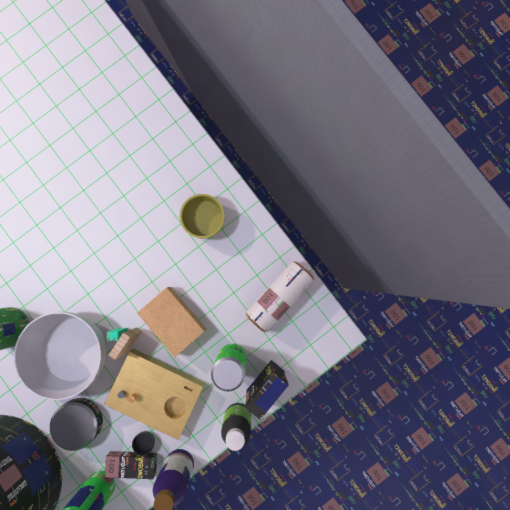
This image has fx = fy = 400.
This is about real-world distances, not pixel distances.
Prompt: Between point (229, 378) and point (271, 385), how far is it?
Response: 7.6 cm.

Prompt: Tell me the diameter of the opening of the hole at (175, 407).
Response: 3.9 cm.

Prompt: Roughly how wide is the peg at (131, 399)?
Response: 1.3 cm.

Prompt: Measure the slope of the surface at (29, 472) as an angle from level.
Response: 89 deg.

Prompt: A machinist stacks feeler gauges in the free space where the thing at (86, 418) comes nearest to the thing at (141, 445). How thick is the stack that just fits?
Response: 6.4 cm.

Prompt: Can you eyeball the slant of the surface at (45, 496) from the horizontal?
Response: 89 deg.

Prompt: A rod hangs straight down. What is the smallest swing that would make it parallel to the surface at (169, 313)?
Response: 90 deg.

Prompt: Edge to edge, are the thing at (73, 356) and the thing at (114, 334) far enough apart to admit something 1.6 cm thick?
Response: No.

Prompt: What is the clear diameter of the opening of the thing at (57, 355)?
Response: 14.4 cm.

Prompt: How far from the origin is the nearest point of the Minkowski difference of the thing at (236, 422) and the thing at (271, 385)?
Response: 2.3 cm.

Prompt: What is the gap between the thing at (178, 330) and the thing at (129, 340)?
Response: 2.4 cm.

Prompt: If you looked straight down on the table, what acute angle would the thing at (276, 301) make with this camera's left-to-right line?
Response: 47 deg.

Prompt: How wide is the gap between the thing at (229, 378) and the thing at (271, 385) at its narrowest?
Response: 3.2 cm.

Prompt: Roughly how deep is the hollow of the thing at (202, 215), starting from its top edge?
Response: 3.2 cm.

